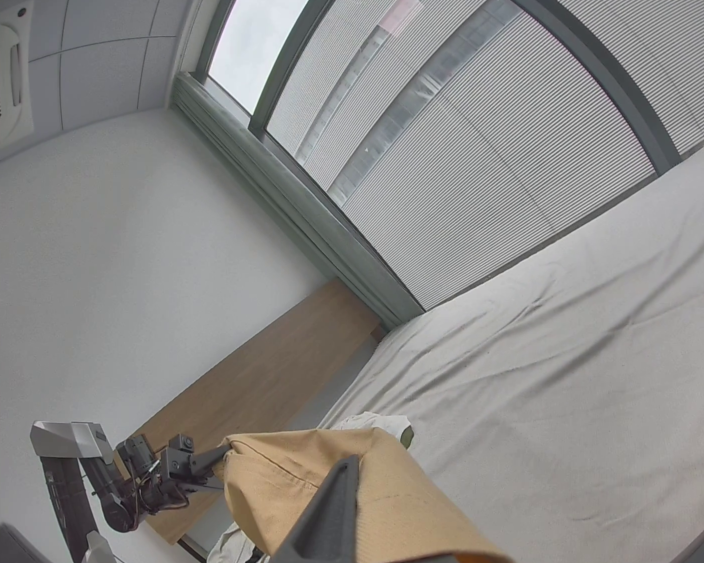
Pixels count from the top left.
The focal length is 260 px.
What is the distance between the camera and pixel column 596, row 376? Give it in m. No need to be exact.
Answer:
0.28 m.
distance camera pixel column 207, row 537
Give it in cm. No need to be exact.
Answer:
60 cm.
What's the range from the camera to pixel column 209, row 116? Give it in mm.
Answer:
1529 mm.
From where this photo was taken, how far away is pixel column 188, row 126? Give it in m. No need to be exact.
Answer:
1.71 m.
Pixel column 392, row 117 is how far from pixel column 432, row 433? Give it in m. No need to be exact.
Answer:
1.31 m.
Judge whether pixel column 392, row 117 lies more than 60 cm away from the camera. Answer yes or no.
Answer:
Yes.
